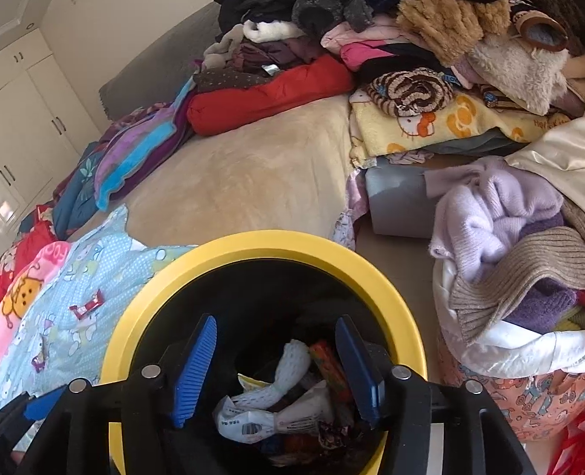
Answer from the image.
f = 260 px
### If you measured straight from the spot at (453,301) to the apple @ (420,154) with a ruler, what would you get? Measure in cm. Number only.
no apple in this image

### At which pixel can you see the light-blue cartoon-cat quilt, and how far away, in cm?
(99,283), 36.6 centimetres

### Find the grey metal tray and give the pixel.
grey metal tray not visible

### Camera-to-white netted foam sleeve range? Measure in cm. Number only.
31.7

